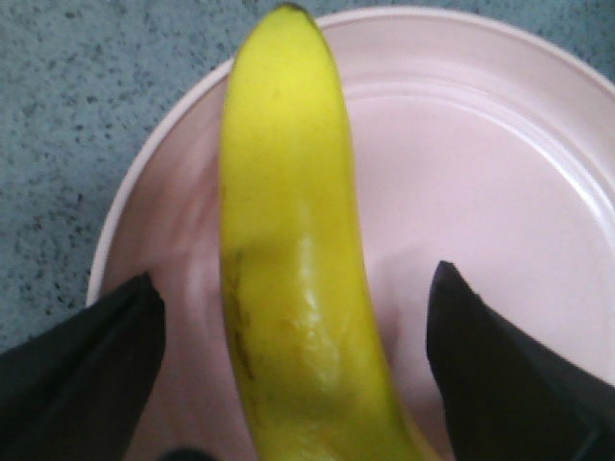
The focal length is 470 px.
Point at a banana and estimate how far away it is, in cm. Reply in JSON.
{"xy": [321, 400], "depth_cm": 9.7}
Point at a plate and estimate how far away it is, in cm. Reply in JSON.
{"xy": [483, 129], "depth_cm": 16.8}
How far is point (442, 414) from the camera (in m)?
0.15
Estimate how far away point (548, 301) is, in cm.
16.2
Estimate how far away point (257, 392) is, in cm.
10.3
